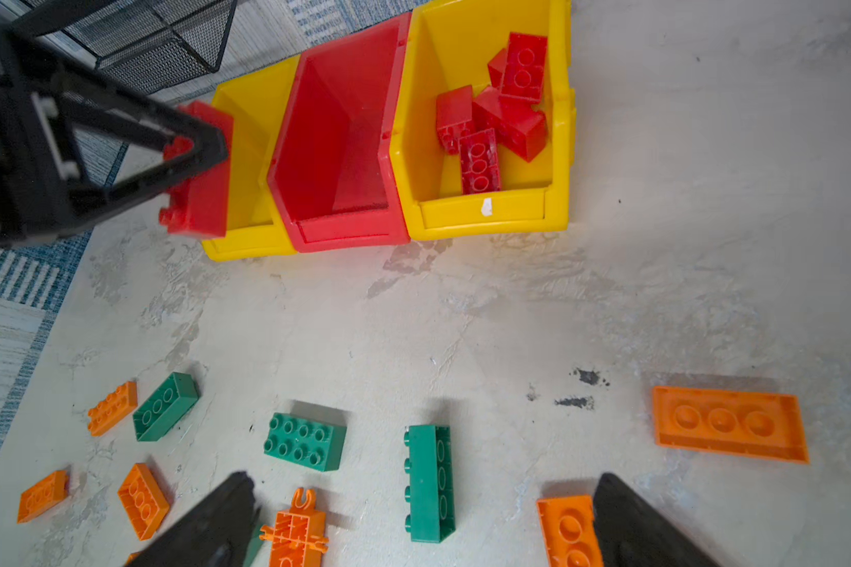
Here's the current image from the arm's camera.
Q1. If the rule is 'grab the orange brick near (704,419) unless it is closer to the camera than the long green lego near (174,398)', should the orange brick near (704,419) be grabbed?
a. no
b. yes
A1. a.

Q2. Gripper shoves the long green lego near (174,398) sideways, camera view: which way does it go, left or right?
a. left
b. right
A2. a.

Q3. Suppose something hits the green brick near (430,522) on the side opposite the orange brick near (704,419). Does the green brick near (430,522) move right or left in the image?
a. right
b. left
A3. a.

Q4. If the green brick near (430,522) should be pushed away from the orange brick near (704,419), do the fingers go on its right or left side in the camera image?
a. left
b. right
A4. b.

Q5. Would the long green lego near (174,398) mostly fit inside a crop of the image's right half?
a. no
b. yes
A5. a.

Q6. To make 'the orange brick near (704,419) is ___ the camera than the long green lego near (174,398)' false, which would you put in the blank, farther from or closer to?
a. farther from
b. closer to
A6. a.

